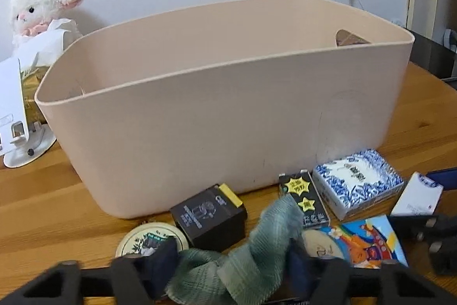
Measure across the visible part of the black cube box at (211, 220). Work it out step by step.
Real size ≈ 4.3 cm
Opposite edges: (185, 235), (244, 204)
Size in the image = √((244 − 185)² + (235 − 204)²) = 67 px
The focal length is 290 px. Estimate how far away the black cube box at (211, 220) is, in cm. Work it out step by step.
Depth = focal length × real size / size in the image = 290 × 4.3 / 67 = 18.6 cm
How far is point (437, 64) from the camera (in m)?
0.525
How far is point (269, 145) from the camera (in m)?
0.196
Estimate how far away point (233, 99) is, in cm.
16.1
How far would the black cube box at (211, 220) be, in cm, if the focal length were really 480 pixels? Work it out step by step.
Depth = focal length × real size / size in the image = 480 × 4.3 / 67 = 30.8 cm
